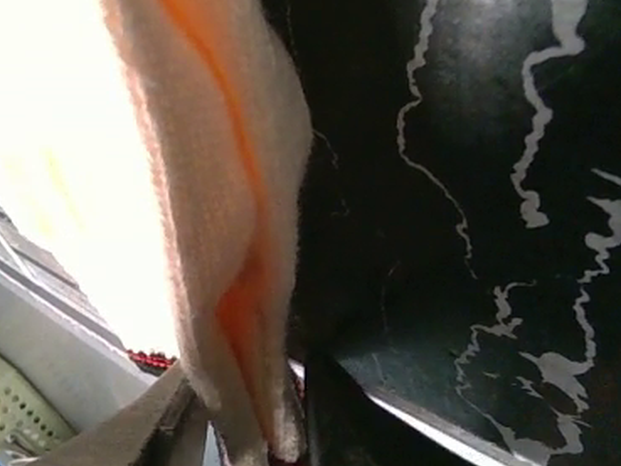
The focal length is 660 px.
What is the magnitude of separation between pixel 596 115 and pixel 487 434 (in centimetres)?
7.9

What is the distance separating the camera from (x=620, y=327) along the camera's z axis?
0.282 feet

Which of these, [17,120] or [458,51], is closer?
[458,51]

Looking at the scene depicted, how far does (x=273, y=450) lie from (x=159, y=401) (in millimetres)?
31

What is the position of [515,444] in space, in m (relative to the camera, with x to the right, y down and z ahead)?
(0.038, 0.040, 0.124)

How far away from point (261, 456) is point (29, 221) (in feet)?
0.242

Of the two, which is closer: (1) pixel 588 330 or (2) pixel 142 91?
(2) pixel 142 91

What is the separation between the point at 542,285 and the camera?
9.0 cm

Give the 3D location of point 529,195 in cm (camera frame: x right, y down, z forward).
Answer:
(2.6, -0.4, 8.1)

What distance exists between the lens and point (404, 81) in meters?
0.082

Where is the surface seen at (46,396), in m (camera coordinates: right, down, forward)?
(-0.299, 0.185, 0.719)

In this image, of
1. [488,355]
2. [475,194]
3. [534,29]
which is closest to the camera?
[534,29]

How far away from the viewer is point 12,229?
272 mm

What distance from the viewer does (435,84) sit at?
7.9 centimetres

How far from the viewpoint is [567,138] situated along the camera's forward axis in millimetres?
72

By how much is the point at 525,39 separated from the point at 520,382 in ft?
0.202

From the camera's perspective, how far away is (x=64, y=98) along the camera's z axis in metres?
0.111

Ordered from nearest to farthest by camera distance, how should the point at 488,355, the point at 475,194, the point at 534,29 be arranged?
the point at 534,29, the point at 475,194, the point at 488,355

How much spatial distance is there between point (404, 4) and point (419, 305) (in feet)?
0.178

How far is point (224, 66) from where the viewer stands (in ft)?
0.247

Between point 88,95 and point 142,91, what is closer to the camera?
point 142,91

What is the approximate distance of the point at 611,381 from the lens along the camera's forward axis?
94mm
